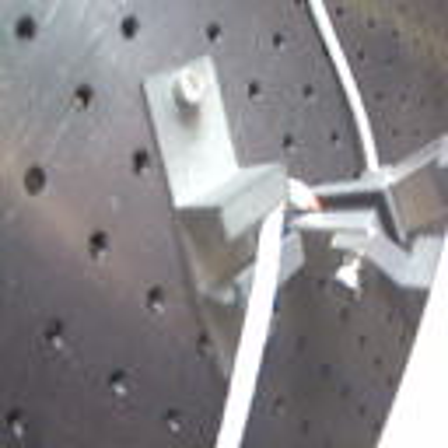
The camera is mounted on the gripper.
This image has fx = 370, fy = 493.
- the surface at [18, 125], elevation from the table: 0.00 metres
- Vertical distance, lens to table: 0.11 metres
